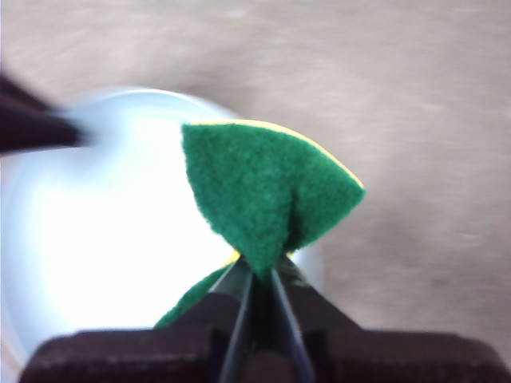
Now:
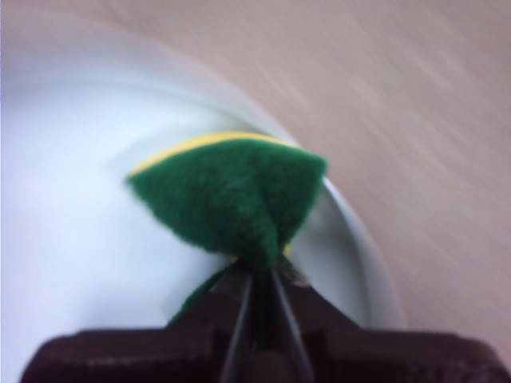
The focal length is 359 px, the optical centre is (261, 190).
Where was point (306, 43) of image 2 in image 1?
[447, 49]
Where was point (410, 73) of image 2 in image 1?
out of view
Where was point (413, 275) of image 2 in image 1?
out of view
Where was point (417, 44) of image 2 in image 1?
out of view
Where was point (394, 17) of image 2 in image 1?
out of view
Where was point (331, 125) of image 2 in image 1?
[466, 133]
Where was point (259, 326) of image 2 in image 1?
on the gripper
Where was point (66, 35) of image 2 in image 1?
[228, 59]
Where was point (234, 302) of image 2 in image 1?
on the gripper
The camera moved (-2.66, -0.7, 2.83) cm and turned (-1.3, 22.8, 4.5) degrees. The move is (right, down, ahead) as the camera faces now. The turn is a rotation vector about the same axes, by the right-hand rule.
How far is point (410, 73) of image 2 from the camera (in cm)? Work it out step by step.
Match in image 1: out of view, so can't triangulate
Depth by eye ≈ 38.8 cm
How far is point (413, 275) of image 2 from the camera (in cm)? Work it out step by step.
Match in image 1: out of view, so can't triangulate
Depth by eye ≈ 29.4 cm
